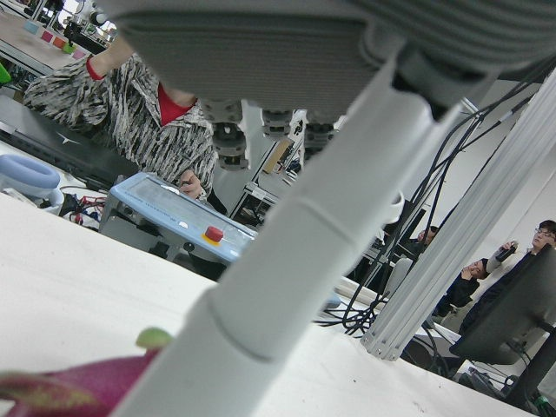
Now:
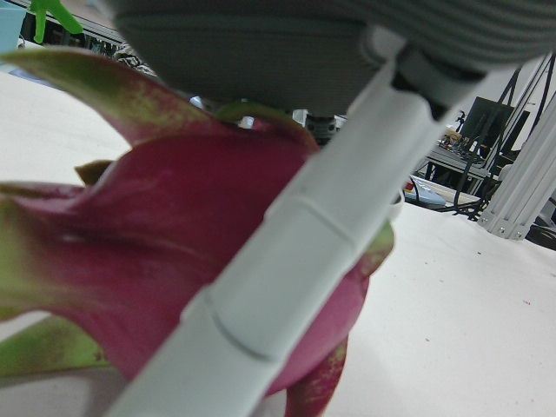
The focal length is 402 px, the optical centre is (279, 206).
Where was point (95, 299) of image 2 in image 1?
out of view
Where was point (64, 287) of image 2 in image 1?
out of view
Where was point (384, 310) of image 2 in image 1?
out of view
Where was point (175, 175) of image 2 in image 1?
out of view
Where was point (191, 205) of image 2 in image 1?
out of view
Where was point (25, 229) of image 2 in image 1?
out of view
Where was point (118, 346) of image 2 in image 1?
out of view
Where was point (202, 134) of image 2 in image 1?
out of view
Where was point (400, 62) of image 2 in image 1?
on the gripper
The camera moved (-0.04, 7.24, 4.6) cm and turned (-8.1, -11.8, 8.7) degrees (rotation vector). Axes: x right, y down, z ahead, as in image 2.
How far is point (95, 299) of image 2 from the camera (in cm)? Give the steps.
In image 1: out of view, so can't triangulate
Depth by eye ~ 7.9 cm
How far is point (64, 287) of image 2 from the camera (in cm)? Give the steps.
In image 1: out of view, so can't triangulate
Depth by eye ~ 7.7 cm
